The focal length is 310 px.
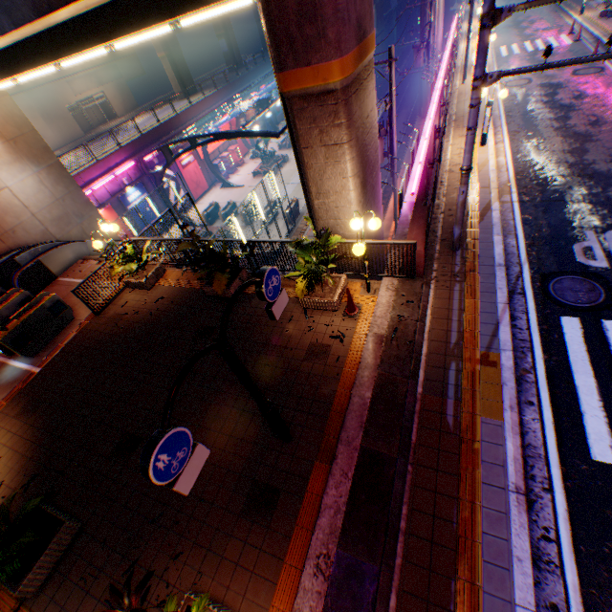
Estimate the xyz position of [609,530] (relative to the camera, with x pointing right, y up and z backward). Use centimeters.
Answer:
(440, -325, -444)

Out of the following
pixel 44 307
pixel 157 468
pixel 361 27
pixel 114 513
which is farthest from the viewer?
pixel 44 307

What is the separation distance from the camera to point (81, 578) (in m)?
5.20

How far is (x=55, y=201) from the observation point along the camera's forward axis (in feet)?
54.1

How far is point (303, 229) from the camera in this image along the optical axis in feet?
76.0

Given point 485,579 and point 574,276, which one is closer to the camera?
point 485,579

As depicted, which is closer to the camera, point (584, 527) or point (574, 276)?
point (584, 527)

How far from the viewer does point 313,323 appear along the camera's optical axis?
799 cm

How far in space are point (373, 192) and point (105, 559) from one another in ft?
34.0

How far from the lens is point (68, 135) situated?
3834 cm

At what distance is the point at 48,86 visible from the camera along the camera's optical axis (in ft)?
118

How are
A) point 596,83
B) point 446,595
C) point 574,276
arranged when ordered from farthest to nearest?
point 596,83
point 574,276
point 446,595

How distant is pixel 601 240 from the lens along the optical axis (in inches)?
324

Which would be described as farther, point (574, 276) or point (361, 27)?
point (574, 276)

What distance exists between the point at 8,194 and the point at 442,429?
2054cm

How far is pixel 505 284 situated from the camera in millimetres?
7668

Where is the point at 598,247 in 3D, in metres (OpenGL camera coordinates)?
(7.72, 1.55, -8.09)

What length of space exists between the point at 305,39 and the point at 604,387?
8.58 m

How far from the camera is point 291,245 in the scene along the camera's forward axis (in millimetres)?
7848

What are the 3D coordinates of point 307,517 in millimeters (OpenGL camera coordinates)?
(24, -3493, -5047)

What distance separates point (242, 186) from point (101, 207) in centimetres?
1321

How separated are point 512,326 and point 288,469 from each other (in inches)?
230

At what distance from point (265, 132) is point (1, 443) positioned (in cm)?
1912
